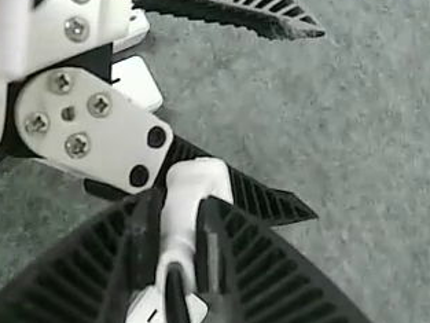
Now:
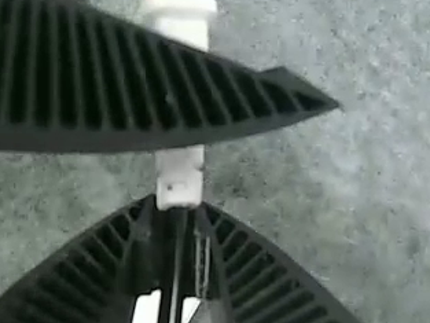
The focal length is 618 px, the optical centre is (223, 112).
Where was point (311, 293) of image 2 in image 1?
on the gripper
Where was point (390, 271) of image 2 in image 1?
out of view
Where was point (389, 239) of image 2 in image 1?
out of view
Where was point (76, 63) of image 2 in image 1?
moved
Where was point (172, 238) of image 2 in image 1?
moved
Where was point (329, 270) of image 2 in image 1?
out of view
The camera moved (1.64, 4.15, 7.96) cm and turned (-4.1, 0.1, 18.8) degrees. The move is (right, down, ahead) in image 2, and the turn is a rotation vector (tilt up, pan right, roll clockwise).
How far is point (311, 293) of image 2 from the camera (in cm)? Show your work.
In image 1: it moves with the camera, so can't triangulate
Depth ~ 10.1 cm
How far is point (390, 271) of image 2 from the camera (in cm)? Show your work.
In image 1: out of view, so can't triangulate
Depth ~ 24.8 cm
